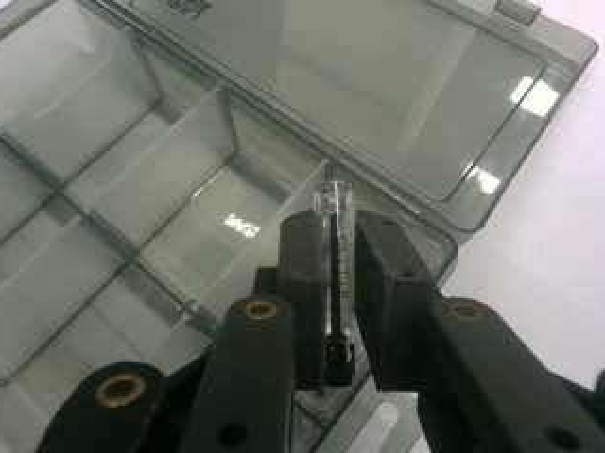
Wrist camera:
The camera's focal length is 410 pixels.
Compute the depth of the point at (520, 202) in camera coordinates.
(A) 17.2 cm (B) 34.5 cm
(A)
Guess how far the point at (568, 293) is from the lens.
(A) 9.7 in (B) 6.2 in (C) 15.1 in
(B)
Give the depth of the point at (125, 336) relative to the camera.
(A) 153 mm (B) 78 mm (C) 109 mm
(A)
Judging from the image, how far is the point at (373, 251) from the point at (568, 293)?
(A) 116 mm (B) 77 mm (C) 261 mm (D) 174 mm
(A)
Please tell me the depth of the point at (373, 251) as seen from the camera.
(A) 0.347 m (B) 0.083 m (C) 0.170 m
(B)
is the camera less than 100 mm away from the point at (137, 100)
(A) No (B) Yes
(A)
